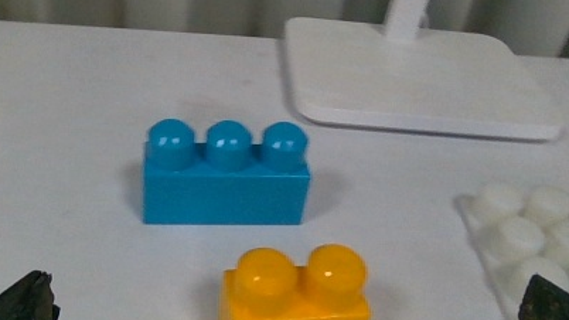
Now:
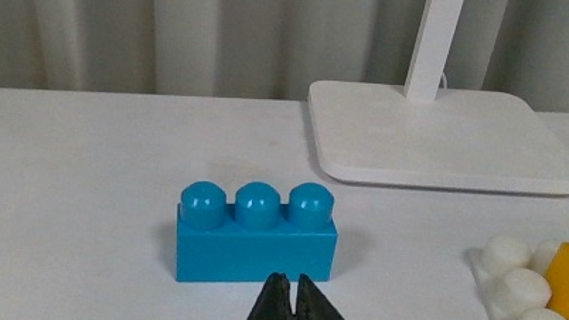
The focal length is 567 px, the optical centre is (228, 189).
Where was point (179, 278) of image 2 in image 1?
[146, 220]
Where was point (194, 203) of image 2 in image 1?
[162, 141]
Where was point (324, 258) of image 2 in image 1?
[297, 201]
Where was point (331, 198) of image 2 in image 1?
[306, 139]
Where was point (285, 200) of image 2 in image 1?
[257, 140]
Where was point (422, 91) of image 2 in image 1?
[402, 31]
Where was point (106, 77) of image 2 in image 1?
[71, 8]
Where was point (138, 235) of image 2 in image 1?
[103, 176]
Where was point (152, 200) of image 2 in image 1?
[118, 139]
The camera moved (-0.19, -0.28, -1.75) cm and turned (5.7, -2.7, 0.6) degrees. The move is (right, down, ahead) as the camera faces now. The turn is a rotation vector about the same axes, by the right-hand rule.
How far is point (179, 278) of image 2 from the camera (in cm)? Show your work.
Same point in image 1: (146, 220)
Lens distortion: small
Without the rotation = (146, 220) rotated by (-5.7, 2.7, -0.6) degrees = (173, 277)
Disparity in x = 173 − 179 = -6 px, too small to triangulate
Depth ≈ 35.3 cm
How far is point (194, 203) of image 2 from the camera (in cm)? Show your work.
Same point in image 1: (162, 141)
Lens distortion: small
Without the rotation = (162, 141) rotated by (-5.7, 2.7, -0.6) degrees = (189, 198)
Disparity in x = 189 − 194 = -5 px, too small to triangulate
Depth ≈ 32.7 cm
